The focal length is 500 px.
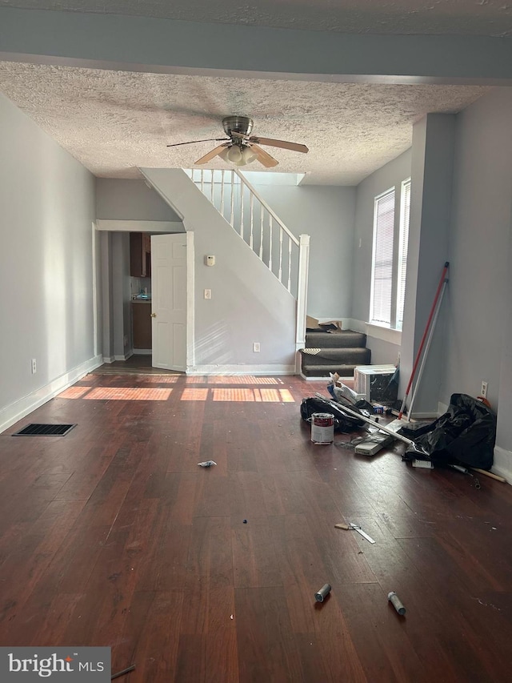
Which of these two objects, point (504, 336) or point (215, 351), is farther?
point (215, 351)

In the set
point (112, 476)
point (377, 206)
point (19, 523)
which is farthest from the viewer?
point (377, 206)

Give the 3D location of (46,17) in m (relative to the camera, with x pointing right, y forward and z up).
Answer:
(-1.13, 2.66, 1.74)

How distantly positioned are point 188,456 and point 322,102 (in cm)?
315

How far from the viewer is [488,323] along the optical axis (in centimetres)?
397

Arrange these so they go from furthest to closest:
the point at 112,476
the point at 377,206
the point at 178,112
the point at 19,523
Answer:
the point at 377,206
the point at 178,112
the point at 112,476
the point at 19,523

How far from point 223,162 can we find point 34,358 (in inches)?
137

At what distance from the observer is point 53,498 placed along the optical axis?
2.91m

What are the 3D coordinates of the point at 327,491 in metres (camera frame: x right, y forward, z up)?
(0.45, 3.10, -0.94)

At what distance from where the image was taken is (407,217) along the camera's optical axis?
5980 millimetres

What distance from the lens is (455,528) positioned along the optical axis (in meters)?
2.65

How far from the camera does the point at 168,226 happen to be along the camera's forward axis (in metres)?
7.51

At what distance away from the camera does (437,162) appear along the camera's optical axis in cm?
462

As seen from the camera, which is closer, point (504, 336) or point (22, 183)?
point (504, 336)

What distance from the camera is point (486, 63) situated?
9.48 ft

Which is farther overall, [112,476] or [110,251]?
[110,251]

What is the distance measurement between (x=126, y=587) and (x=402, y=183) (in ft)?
17.9

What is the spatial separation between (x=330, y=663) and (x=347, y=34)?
3.09 meters

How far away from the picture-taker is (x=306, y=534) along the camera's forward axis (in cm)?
254

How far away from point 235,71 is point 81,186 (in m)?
4.47

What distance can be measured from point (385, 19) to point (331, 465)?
2796 millimetres

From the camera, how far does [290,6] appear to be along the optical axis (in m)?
2.62

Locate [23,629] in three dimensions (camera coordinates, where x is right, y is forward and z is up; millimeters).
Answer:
(-840, 1792, -1041)
